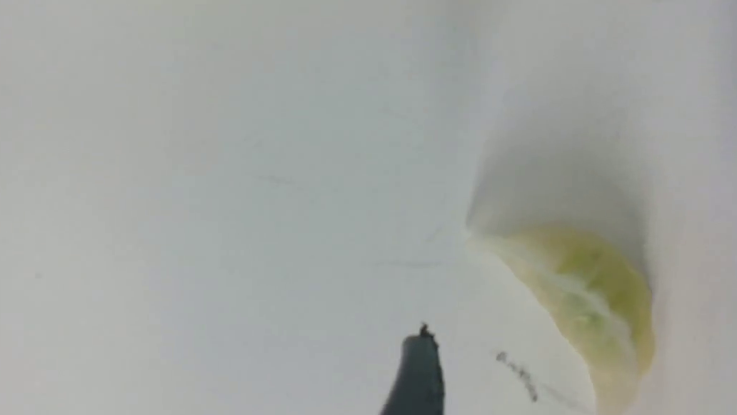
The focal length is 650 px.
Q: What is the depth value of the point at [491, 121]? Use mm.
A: 177
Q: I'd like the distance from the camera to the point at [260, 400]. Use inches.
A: 7.2
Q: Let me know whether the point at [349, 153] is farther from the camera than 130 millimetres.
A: Yes
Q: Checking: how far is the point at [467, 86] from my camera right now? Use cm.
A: 17.7
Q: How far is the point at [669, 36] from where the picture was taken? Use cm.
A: 17.5
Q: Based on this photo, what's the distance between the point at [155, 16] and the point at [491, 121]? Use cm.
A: 9.6
